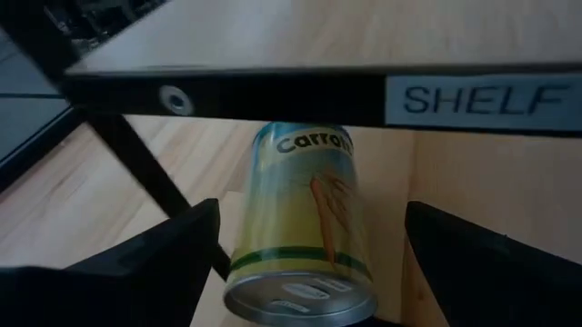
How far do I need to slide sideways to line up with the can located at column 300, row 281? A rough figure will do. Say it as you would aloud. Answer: Left eight millimetres.
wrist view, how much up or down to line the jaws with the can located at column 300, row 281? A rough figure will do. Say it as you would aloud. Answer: Down nine millimetres.
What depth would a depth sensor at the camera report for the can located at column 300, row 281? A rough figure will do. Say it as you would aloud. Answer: Ninety millimetres.
